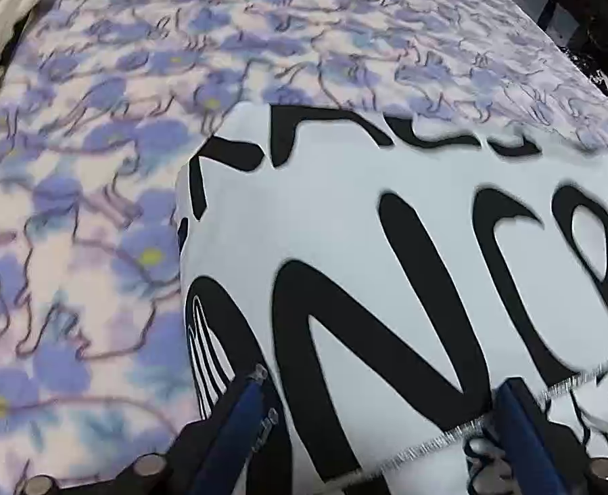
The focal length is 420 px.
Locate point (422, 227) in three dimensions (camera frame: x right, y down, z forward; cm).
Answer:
(4.3, -0.7, 14.8)

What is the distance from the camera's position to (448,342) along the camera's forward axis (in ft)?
0.403

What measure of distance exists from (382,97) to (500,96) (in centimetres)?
17.8

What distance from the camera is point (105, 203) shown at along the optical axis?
24.5 centimetres

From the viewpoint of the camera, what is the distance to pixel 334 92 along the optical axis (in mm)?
365

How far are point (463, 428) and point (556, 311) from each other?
6.0 cm

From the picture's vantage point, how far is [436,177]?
0.536 ft

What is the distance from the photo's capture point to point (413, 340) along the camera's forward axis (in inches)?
4.87

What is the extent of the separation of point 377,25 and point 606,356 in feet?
1.582

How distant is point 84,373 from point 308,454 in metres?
0.125

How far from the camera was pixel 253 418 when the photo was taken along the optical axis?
104mm

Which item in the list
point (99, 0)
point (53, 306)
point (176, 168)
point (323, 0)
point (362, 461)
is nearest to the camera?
point (362, 461)

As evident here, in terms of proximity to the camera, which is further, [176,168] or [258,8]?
[258,8]

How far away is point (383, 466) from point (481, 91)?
45.2 cm

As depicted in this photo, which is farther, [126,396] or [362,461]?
[126,396]

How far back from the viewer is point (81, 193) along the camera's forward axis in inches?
9.72

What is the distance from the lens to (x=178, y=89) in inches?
12.88

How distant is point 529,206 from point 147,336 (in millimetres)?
189

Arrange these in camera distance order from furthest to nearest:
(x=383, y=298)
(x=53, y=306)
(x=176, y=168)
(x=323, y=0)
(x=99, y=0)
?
(x=323, y=0) → (x=99, y=0) → (x=176, y=168) → (x=53, y=306) → (x=383, y=298)

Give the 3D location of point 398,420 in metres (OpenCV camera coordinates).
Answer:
(0.026, 0.049, 0.110)

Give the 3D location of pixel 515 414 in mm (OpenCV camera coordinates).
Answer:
(53, 42, 90)

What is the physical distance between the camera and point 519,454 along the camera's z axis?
0.082m

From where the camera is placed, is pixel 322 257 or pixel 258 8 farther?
pixel 258 8
